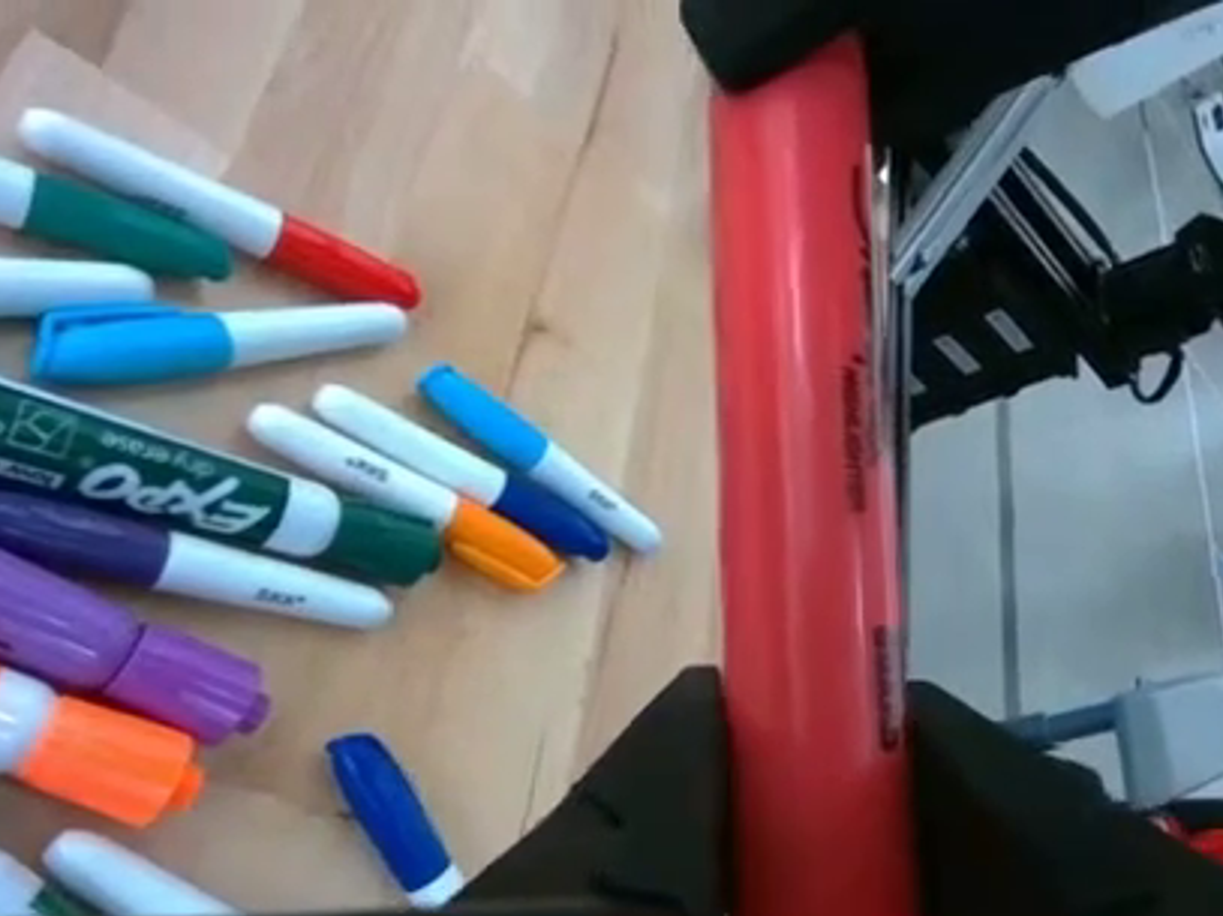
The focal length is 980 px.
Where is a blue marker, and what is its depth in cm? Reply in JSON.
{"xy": [476, 409], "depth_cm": 25.9}
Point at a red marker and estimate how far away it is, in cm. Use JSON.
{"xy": [241, 220], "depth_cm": 22.2}
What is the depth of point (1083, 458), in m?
3.023
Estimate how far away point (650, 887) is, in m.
0.062
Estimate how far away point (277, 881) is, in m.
0.200
